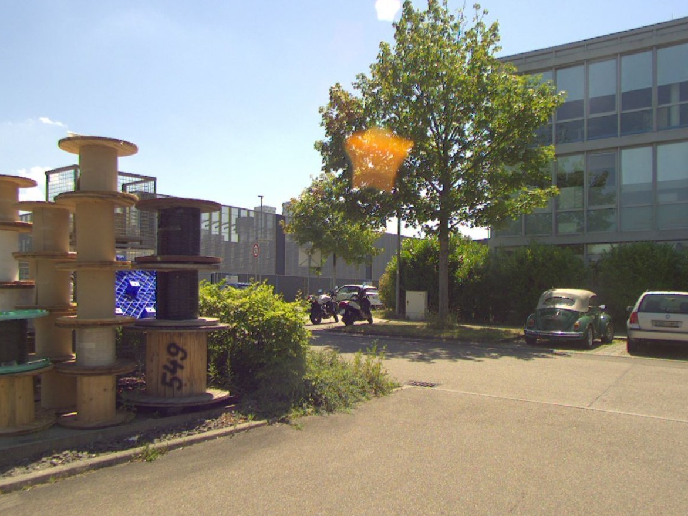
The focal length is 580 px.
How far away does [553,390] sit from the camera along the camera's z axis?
28.9ft

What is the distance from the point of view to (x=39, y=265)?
6180 millimetres

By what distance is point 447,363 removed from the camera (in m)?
11.2

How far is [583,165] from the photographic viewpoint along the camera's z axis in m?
24.8

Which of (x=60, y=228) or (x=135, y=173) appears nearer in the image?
(x=60, y=228)

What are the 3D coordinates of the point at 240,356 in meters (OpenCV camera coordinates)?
(-1.34, 1.22, 7.42)

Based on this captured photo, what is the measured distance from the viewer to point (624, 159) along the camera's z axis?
78.7ft

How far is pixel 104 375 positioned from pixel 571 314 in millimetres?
12341

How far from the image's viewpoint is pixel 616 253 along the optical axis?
21395 mm

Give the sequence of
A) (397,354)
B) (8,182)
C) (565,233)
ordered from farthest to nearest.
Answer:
(565,233) > (397,354) > (8,182)

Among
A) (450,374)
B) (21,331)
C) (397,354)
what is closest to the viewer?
(21,331)

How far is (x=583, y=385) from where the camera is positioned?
928 cm

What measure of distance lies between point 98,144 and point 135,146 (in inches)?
15.1

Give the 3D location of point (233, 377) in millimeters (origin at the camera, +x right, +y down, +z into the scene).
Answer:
(-1440, 1492, 7426)

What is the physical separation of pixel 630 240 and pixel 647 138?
16.7 ft

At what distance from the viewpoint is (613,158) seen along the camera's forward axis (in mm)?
25414

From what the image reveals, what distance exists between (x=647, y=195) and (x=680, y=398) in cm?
1692

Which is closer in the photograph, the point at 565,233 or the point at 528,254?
the point at 528,254

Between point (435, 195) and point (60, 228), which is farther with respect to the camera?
point (435, 195)

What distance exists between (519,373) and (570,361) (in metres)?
2.35

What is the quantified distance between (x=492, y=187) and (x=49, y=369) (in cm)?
1751

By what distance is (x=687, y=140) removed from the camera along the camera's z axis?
23114mm

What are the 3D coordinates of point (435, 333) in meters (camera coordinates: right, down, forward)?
(2.50, 2.00, 16.26)
